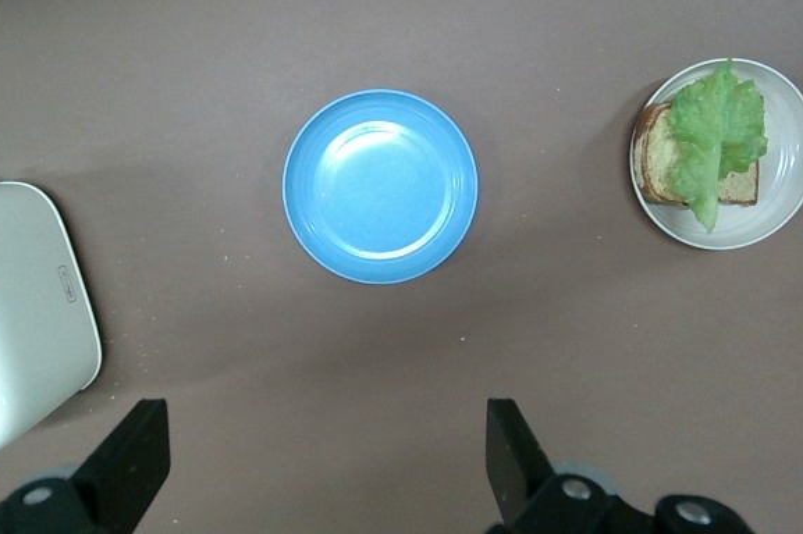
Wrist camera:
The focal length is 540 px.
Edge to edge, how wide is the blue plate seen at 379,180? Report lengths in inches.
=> 7.8 in.
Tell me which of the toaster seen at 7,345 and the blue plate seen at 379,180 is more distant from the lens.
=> The blue plate.
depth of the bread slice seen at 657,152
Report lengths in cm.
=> 52.7 cm.
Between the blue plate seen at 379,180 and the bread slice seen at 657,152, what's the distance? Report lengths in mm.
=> 276 mm.
